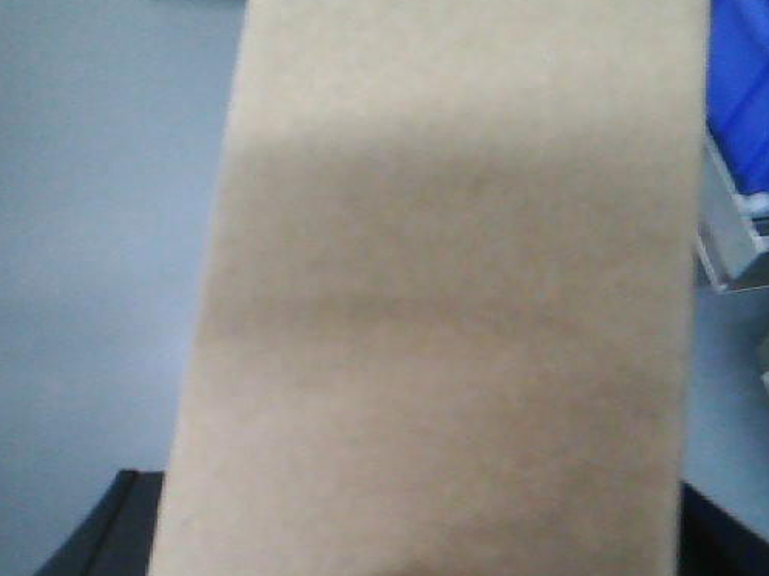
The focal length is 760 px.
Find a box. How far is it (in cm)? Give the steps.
Location: (457, 304)
Edges: (199, 321), (688, 351)
Apparent span = √((688 − 199)² + (351 − 321)²) = 490 px
True span ≈ 5.4 cm
Depth = focal length × true span ÷ apparent span = 760 × 5.4 ÷ 490 = 8.4 cm
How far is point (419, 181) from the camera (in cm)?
8.6
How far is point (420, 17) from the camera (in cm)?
9.0
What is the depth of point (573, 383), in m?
0.082
